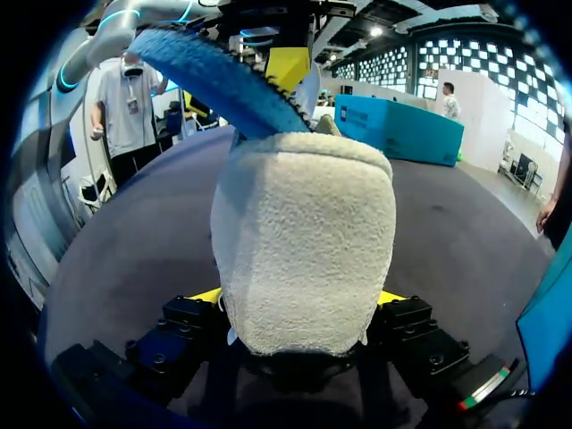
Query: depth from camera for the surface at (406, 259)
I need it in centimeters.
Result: 15.7
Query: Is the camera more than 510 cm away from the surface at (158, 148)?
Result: No.
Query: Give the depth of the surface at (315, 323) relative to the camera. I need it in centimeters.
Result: 6.0
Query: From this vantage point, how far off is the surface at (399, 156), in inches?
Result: 15.2
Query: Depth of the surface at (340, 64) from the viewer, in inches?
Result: 203.9
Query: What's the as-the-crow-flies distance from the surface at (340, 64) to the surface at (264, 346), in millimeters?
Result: 7966
